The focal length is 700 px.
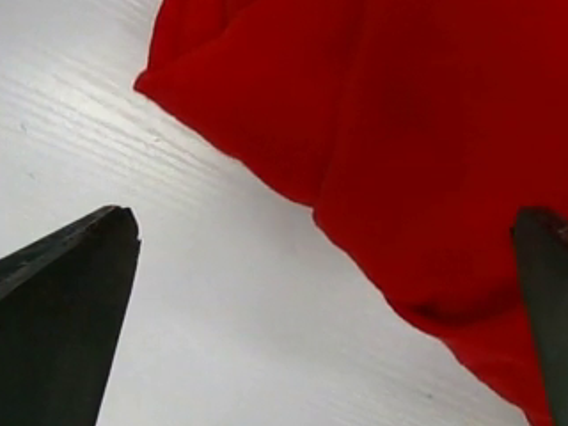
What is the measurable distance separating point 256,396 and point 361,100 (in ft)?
0.424

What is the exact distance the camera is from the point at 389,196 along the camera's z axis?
0.597ft

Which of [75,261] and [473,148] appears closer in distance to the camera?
[75,261]

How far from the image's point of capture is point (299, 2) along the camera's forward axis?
16.7cm

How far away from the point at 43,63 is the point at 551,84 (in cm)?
15.3

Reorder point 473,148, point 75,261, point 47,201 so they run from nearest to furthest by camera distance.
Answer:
point 75,261 → point 473,148 → point 47,201

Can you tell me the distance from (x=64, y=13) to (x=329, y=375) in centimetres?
14.9

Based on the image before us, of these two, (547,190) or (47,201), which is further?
(47,201)

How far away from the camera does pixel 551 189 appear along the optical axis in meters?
0.175

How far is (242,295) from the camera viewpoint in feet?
0.795

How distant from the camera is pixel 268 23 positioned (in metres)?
0.171

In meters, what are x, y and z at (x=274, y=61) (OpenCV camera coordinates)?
(-0.002, -0.039, 0.174)

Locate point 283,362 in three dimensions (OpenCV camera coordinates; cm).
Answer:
(0.0, 5.2, 25.0)

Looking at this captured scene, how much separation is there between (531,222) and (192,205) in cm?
12.4

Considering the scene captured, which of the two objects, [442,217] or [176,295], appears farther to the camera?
[176,295]

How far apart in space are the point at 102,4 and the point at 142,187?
59 millimetres

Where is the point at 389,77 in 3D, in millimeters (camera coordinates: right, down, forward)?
(26, -34, 168)

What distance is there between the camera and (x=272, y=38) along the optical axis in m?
0.172

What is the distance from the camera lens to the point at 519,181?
174 millimetres

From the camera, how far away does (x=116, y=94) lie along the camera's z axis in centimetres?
22.3

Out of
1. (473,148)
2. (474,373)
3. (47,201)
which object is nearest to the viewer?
(473,148)

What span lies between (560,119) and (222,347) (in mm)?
140

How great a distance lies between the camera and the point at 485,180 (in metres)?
0.175
